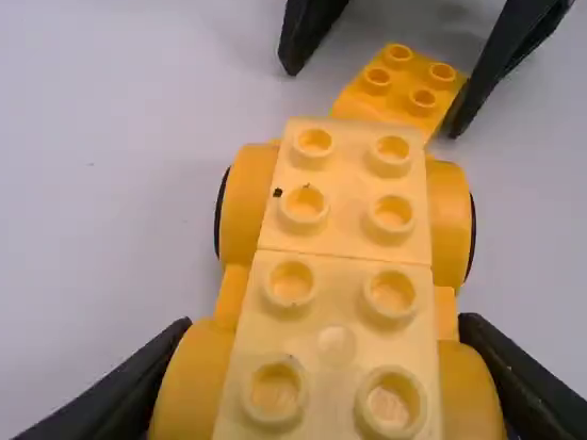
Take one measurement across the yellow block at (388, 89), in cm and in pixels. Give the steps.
Physical span ≈ 3.1 cm
Edges: (357, 76), (444, 114)
Span in pixels = √((444 − 357)² + (114 − 76)²) = 95 px
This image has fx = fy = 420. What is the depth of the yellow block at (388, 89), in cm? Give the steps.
Distance from the camera = focal length × physical span ÷ span in pixels = 420 × 3.1 ÷ 95 = 13.7 cm
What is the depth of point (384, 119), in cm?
13.0
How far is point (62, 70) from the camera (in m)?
0.152
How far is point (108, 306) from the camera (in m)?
0.105
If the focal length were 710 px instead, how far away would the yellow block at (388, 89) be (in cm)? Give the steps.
Distance from the camera = focal length × physical span ÷ span in pixels = 710 × 3.1 ÷ 95 = 23.2 cm
